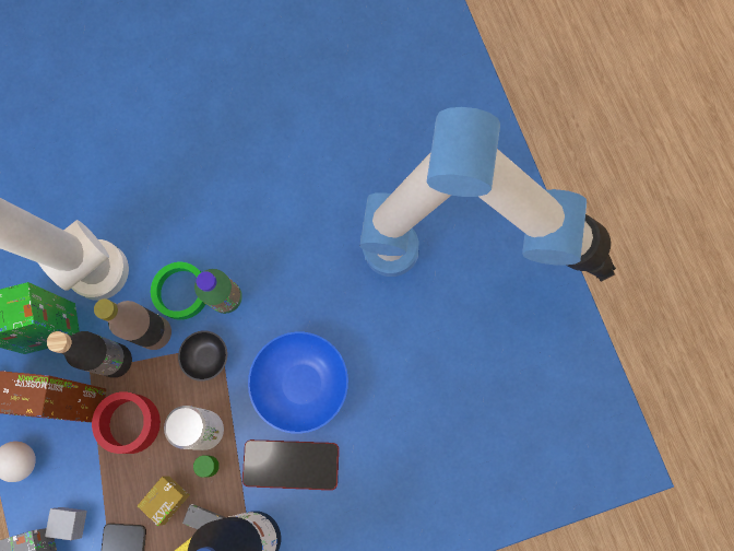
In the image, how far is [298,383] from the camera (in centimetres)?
139.7

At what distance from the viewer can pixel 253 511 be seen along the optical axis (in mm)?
1354

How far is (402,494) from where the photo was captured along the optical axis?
1.348 m

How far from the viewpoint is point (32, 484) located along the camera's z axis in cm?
139.7

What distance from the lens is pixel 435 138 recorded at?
934 millimetres

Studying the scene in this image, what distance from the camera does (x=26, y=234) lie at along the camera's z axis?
110.5cm

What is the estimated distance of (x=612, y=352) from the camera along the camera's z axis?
4.504 feet

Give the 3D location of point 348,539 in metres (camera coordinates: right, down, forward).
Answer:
(-0.029, 0.425, 1.339)

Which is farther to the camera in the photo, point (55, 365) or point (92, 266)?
point (55, 365)

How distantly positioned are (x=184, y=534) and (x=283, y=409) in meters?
0.258

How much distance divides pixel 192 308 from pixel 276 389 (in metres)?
0.201

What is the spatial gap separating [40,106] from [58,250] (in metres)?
0.463

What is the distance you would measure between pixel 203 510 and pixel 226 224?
488mm

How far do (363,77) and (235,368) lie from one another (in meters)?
0.574

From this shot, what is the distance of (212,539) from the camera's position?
108.8 centimetres

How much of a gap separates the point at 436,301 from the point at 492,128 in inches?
20.98

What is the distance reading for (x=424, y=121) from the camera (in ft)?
4.879

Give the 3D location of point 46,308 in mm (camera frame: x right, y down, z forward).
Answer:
(-517, 54, 1334)

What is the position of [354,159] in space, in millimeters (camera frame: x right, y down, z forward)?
(-22, -208, 1482)
